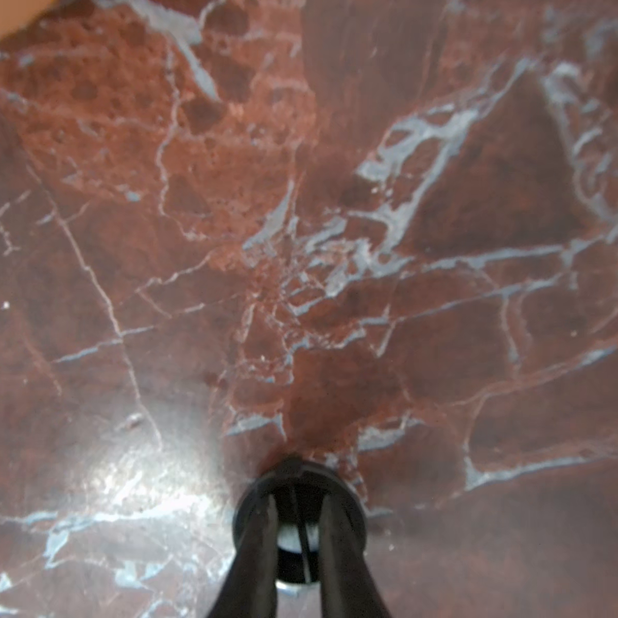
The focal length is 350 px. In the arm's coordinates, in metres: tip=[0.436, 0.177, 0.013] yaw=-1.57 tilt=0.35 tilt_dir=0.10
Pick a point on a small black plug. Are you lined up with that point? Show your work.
Small black plug: pixel (296, 481)
Going straight down, the gripper lands at: (297, 509)
Gap right in the picture ≈ 0.000 m
Gap up in the picture ≈ 0.009 m
Picture right, in the arm's axes = (cos(yaw), sin(yaw)) = (cos(-1.57), sin(-1.57)) = (0.001, -1.000)
Picture up, in the arm's axes = (-sin(yaw), cos(yaw)) = (1.000, 0.001)
Move = gap right · picture right + gap up · picture up = 0.000 · (0.001, -1.000) + 0.009 · (1.000, 0.001) = (0.009, 0.000) m
Target = tip + move = (0.436, 0.177) + (0.009, 0.000) = (0.445, 0.177) m
Length of the move = √(0.009² + 0.000²) = 0.009 m
Lined up (within 0.02 m)? 0.009 < 0.02, so yes
